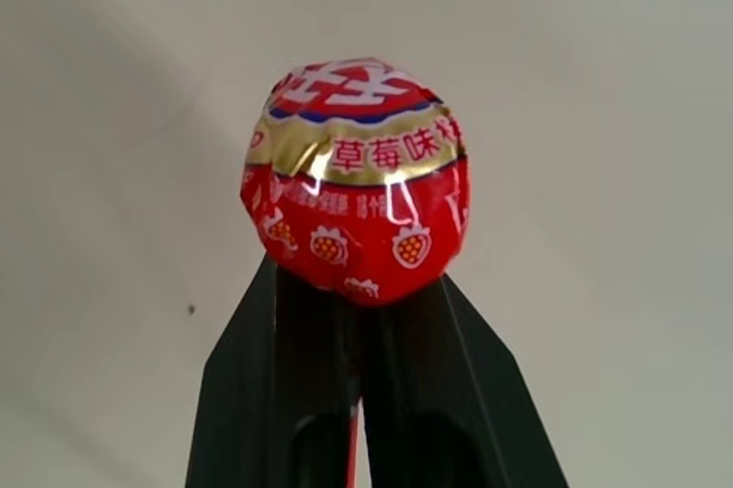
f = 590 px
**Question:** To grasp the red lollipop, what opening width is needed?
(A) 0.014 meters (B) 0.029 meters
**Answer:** B

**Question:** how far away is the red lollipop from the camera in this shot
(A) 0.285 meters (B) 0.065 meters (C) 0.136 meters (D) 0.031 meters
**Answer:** B

